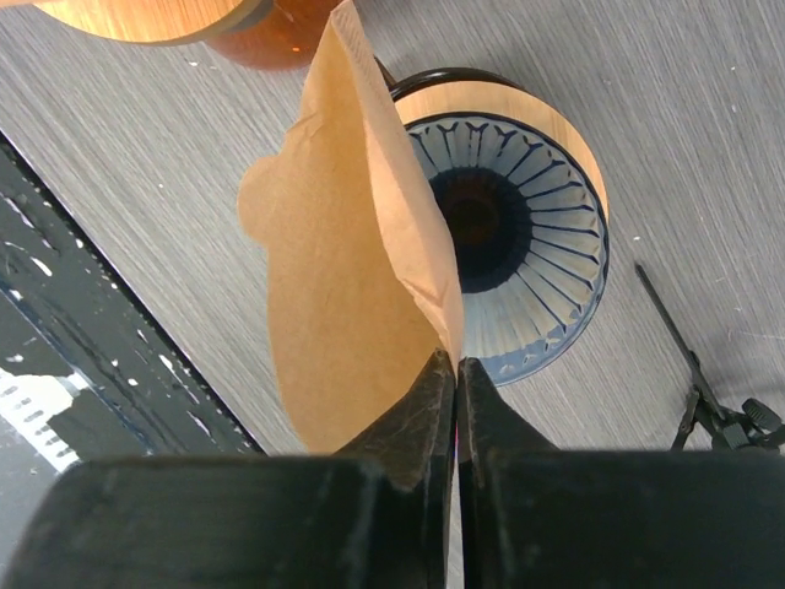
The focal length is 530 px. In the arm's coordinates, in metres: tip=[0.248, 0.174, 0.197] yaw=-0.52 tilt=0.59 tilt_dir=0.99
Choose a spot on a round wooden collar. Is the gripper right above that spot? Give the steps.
Round wooden collar: pixel (451, 97)
Going straight down, the gripper lands at: (446, 244)
Offset right in the picture ≈ 0.002 m
Offset up in the picture ≈ 0.077 m
Picture right, in the arm's axes = (cos(yaw), sin(yaw)) = (cos(-0.52), sin(-0.52)) = (0.868, -0.497)
Picture up, in the arm's axes = (-sin(yaw), cos(yaw)) = (0.497, 0.868)
Move = offset right × picture right + offset up × picture up = 0.002 × (0.868, -0.497) + 0.077 × (0.497, 0.868) = (0.040, 0.066) m
New position = tip + move = (0.248, 0.174) + (0.040, 0.066) = (0.288, 0.240) m
Length of the move = √(0.040² + 0.066²) = 0.077 m
Lined up (within 0.02 m)? 0.077 ≥ 0.02, so no
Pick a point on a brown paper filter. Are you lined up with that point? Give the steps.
Brown paper filter: pixel (336, 205)
Going straight down, the gripper lands at: (446, 244)
Offset right in the picture ≈ -0.030 m
Offset up in the picture ≈ 0.044 m
Picture right, in the arm's axes = (cos(yaw), sin(yaw)) = (cos(-0.52), sin(-0.52)) = (0.868, -0.497)
Picture up, in the arm's axes = (-sin(yaw), cos(yaw)) = (0.497, 0.868)
Move = offset right × picture right + offset up × picture up = -0.030 × (0.868, -0.497) + 0.044 × (0.497, 0.868) = (-0.004, 0.053) m
New position = tip + move = (0.248, 0.174) + (-0.004, 0.053) = (0.244, 0.227) m
Length of the move = √((-0.004)² + 0.053²) = 0.053 m
Lined up (within 0.02 m)? 0.053 ≥ 0.02, so no
